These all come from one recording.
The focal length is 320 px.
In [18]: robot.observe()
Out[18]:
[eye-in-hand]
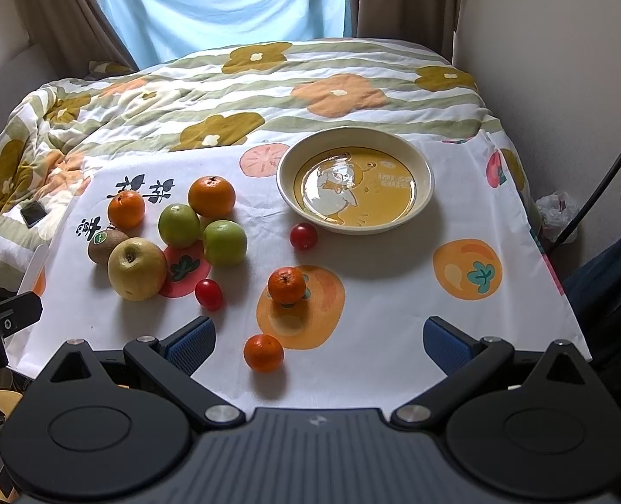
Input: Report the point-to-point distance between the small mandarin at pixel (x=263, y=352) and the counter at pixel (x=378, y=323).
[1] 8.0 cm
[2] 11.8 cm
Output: 2
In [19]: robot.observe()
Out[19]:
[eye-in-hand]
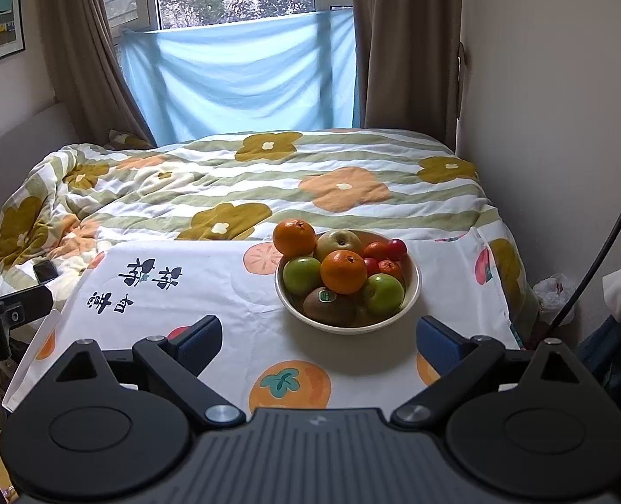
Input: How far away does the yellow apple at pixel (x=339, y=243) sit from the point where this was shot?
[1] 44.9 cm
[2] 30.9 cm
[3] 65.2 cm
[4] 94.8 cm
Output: 1
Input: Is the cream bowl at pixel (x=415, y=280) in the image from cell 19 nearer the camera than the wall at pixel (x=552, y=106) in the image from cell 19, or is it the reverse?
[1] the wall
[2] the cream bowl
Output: 2
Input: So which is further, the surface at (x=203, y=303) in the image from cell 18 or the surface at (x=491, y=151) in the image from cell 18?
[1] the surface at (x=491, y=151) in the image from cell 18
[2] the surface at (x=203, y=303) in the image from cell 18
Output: 1
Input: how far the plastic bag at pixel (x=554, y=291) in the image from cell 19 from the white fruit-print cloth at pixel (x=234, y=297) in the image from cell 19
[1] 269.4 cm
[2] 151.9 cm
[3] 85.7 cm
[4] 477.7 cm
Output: 3
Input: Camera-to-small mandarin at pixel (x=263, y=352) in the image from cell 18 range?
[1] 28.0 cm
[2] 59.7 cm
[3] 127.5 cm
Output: 1
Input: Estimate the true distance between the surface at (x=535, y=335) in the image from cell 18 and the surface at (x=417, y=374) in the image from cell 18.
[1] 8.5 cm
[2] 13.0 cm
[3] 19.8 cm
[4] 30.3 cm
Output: 2
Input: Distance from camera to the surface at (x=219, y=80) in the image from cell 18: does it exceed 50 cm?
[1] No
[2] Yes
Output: 2
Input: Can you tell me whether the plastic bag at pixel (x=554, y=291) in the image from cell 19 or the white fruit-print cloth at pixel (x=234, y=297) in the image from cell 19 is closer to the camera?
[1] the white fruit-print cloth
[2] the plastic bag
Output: 1
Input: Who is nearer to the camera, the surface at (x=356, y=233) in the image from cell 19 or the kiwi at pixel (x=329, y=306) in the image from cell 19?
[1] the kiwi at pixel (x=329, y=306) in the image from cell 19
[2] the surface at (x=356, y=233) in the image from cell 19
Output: 1
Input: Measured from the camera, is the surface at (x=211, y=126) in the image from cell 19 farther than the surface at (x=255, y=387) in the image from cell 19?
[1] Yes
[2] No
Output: 1
